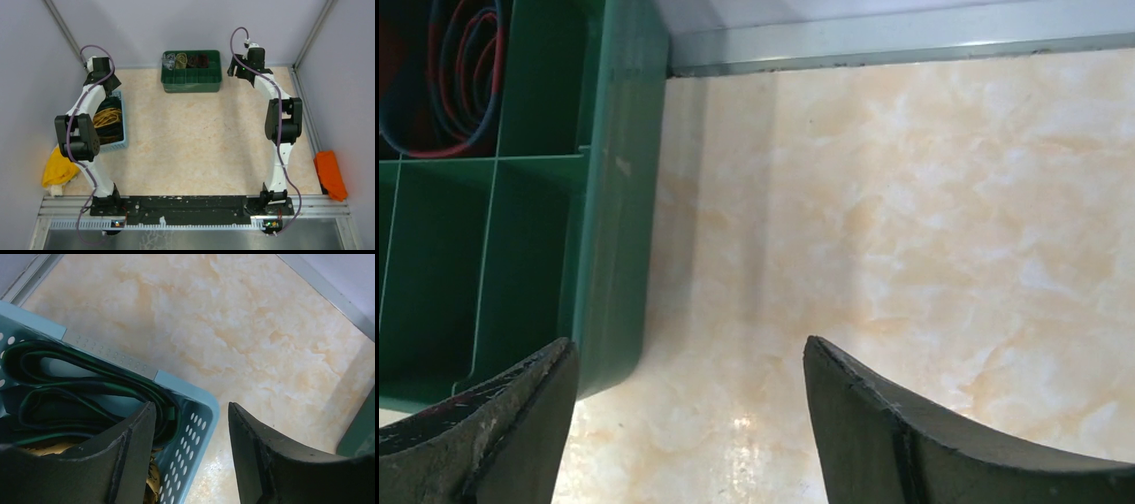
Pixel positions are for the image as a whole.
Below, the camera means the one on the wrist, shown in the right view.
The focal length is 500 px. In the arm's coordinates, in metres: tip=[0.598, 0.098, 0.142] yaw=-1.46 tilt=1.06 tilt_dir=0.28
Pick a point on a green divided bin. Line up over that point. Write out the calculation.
Green divided bin: pixel (612, 208)
Going straight down, the gripper lands at: (758, 355)
Gap right in the image ≈ -0.049 m
Gap up in the image ≈ 0.062 m
Image right, in the arm's axes = (cos(yaw), sin(yaw)) = (cos(-1.46), sin(-1.46)) = (0.111, -0.994)
Image up, in the arm's axes = (-sin(yaw), cos(yaw)) = (0.994, 0.111)
Move = gap right × image right + gap up × image up = -0.049 × (0.111, -0.994) + 0.062 × (0.994, 0.111) = (0.056, 0.056) m
Goal = tip + move = (0.598, 0.098) + (0.056, 0.056) = (0.654, 0.154) m
Distance to move = √(0.056² + 0.056²) = 0.079 m
Lined up before the move (within 0.02 m)? 0.079 ≥ 0.02, so no
